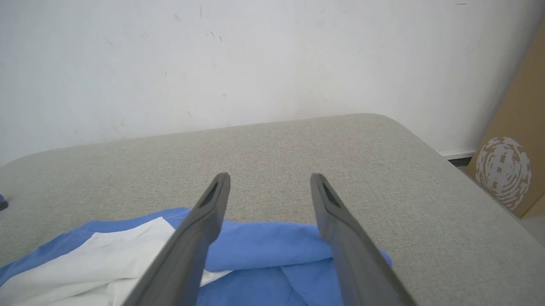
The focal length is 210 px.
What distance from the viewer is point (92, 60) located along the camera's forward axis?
56.7 centimetres

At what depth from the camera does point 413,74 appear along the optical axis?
63.0cm

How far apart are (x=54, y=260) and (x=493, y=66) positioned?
1113 millimetres

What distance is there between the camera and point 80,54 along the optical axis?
0.556 metres

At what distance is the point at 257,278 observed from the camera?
0.749 ft

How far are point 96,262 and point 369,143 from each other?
461 mm

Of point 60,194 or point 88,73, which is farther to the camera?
point 88,73

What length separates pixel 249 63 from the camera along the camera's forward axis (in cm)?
59.3

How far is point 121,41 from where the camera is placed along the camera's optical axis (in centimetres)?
54.5

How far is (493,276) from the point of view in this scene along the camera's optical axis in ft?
0.687

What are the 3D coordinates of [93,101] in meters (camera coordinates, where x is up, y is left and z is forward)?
(0.162, 0.549, 0.637)

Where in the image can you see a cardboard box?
[506,170]

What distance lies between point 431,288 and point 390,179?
0.526 ft

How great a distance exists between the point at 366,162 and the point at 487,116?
0.735m

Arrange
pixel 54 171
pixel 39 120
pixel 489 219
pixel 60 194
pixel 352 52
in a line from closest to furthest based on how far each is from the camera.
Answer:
pixel 489 219
pixel 60 194
pixel 54 171
pixel 352 52
pixel 39 120

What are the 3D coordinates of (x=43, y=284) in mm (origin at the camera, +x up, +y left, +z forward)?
(-149, 257, 220)

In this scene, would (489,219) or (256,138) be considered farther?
(256,138)

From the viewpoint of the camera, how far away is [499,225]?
0.849 ft
